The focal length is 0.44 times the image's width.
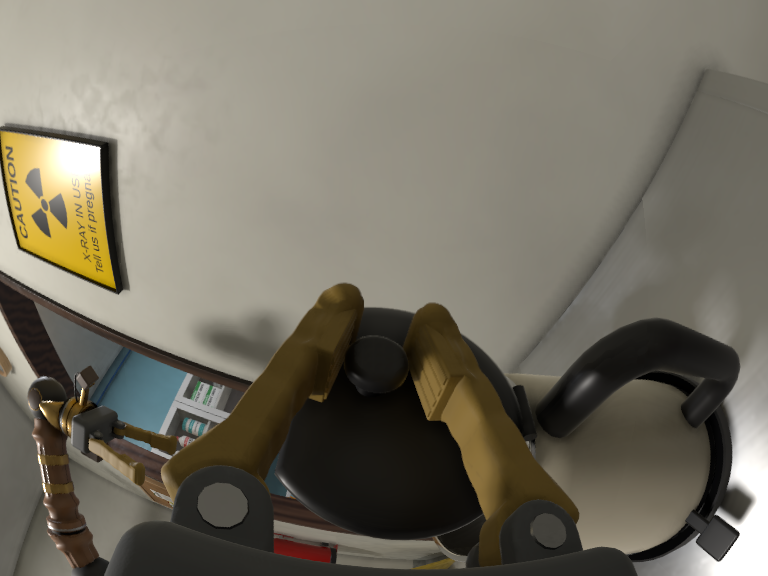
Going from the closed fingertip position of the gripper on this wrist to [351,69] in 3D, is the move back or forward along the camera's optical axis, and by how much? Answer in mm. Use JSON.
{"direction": "forward", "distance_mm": 131}

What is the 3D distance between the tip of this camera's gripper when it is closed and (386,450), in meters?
0.050

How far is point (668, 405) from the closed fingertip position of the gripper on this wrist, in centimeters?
21.3

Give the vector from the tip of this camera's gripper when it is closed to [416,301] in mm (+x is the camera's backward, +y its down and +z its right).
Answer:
(-291, 2, 42)

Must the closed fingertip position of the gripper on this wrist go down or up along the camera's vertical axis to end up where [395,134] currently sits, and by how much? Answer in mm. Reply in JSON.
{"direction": "up", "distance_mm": 164}

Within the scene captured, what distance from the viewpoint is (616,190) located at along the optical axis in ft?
1.042

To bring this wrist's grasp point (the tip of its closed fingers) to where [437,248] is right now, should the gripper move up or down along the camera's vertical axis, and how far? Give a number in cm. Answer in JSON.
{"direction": "up", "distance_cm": 6.0}

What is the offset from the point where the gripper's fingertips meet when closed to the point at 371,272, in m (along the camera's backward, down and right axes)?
(-0.267, -0.034, -0.015)

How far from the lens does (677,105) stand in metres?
0.242

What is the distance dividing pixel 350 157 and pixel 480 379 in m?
0.278

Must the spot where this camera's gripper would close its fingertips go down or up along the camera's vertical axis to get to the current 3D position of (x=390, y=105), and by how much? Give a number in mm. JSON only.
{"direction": "up", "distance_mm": 188}

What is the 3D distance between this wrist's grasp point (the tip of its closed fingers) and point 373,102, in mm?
243

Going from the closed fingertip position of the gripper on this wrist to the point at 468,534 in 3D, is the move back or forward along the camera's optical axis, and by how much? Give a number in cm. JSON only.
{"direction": "forward", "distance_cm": 5.1}

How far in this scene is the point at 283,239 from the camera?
14.89 inches

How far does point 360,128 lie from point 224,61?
0.160 meters

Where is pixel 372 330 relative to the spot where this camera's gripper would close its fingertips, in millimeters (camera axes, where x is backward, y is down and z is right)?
(-22, 5, -5)

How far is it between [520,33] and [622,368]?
0.299 meters

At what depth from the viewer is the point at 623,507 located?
124 millimetres

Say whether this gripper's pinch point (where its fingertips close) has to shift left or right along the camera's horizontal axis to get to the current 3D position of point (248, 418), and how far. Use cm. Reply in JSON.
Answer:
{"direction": "left", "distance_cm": 3.0}

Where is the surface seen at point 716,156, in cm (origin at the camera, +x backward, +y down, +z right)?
(-20.3, -13.5, 34.1)
